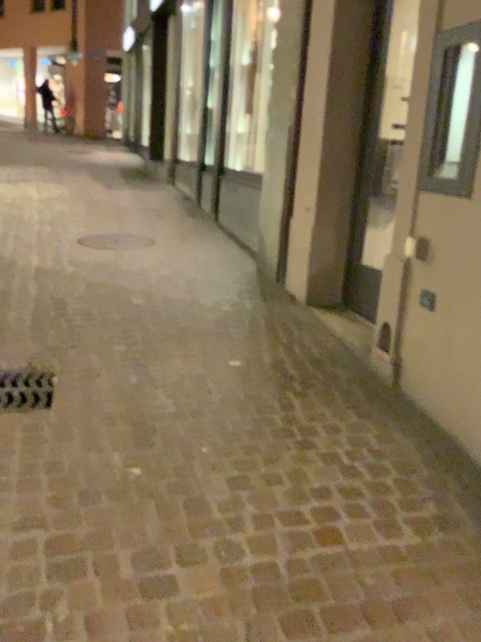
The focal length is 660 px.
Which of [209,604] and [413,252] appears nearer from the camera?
[209,604]

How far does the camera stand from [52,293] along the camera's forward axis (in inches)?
168

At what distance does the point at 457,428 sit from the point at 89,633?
1.66 metres

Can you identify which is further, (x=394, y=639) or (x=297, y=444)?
(x=297, y=444)

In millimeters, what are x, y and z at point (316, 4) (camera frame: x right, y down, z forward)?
(474, -1984, 4145)

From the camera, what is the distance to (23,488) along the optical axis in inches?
86.4

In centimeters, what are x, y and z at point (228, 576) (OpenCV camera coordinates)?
(-3, 72, 186)

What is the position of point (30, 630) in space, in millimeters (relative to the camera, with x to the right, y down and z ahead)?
(-525, 771, 1630)

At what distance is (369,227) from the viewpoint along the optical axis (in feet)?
14.8

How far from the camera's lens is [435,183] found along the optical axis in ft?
9.45

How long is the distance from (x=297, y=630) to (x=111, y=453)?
1022 millimetres

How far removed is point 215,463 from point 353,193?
257cm

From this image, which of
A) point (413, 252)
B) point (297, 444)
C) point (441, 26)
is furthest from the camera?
point (413, 252)

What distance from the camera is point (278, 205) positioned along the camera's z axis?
496cm

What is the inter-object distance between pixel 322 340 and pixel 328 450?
124 centimetres

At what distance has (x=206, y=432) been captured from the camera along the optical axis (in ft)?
8.61

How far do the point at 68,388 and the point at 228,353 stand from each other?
2.85 feet

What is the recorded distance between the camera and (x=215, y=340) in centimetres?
360

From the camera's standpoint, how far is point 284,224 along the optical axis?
4877 millimetres

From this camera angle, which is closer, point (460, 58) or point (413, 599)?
point (413, 599)

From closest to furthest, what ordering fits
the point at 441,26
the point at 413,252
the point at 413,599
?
the point at 413,599, the point at 441,26, the point at 413,252

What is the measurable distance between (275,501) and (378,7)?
326cm

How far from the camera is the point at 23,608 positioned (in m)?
1.70
